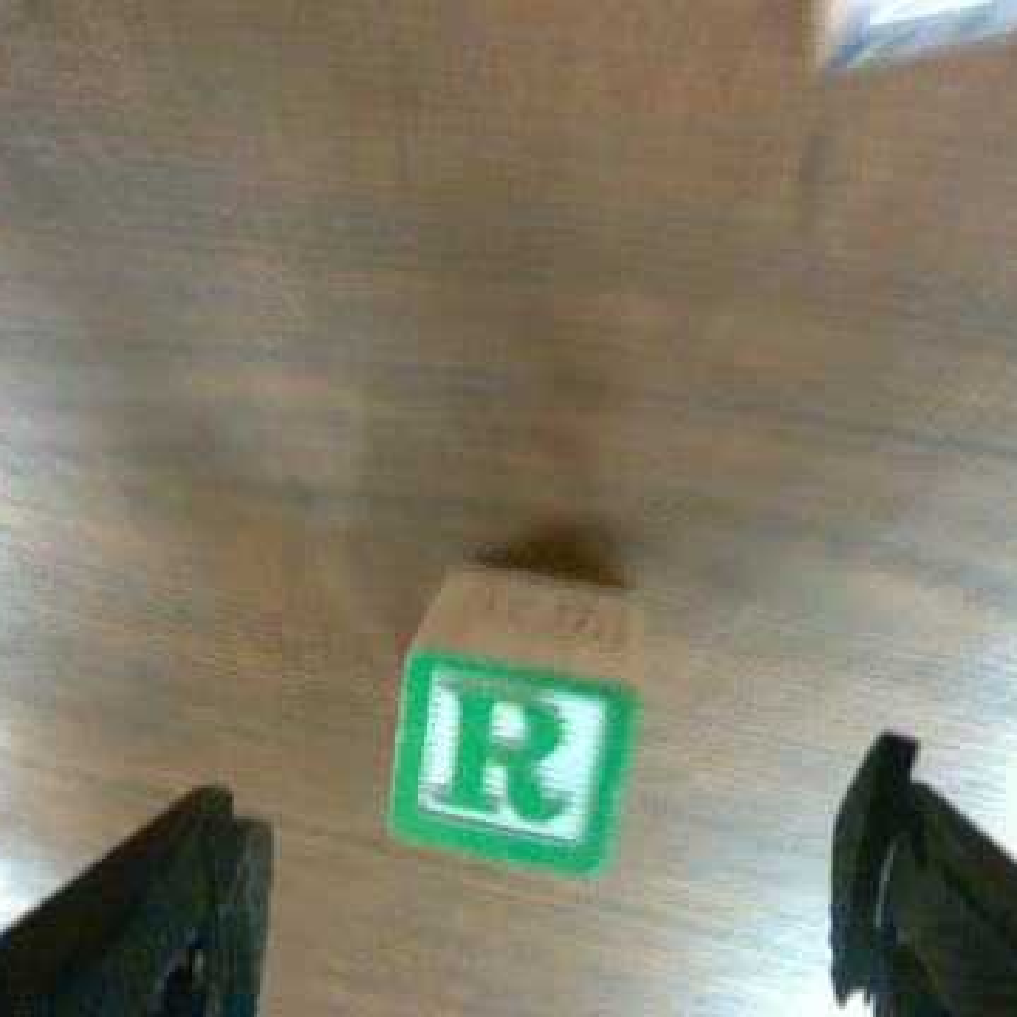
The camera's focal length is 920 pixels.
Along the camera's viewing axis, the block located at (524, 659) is 5 inches out.
